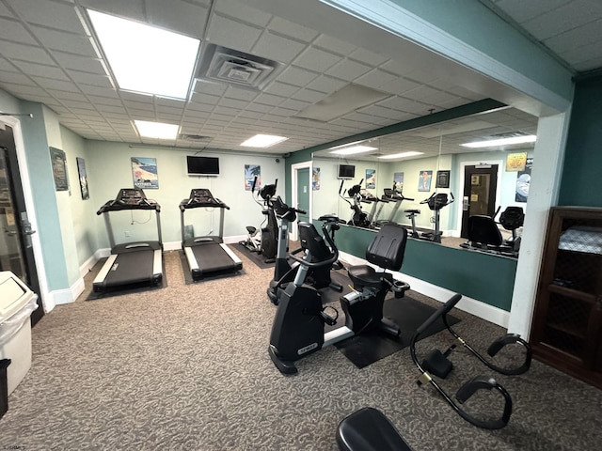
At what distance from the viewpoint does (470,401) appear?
5.87 ft

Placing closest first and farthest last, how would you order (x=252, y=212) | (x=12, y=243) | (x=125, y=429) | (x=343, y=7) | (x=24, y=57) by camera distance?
1. (x=343, y=7)
2. (x=125, y=429)
3. (x=24, y=57)
4. (x=12, y=243)
5. (x=252, y=212)

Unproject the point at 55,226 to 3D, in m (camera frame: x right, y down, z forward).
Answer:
(-3.06, 0.02, 3.03)

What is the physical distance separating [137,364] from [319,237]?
6.71ft

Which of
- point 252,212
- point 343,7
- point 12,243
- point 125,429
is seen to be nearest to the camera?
point 343,7

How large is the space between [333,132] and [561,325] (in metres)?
3.88

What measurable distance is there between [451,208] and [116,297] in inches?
203

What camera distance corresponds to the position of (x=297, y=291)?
2.07 metres

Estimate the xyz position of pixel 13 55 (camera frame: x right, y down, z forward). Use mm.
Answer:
(-2163, -1278, 1826)

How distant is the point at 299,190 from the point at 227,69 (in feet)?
15.1

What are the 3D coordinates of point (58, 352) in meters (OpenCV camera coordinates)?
(-2.27, 1.20, 2.28)

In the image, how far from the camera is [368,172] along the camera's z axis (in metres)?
5.37

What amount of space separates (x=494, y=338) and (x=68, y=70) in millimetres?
4689

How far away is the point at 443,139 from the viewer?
11.6 feet

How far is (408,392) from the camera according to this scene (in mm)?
1849

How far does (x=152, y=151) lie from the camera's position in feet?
18.2

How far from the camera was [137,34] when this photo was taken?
1.64 meters

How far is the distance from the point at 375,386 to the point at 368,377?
0.10 m

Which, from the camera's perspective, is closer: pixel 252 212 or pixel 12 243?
pixel 12 243

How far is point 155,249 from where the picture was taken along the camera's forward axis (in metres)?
4.94

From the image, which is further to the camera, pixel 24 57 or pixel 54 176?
pixel 54 176

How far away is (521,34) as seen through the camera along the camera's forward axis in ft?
5.17

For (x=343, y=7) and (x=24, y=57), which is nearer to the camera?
(x=343, y=7)
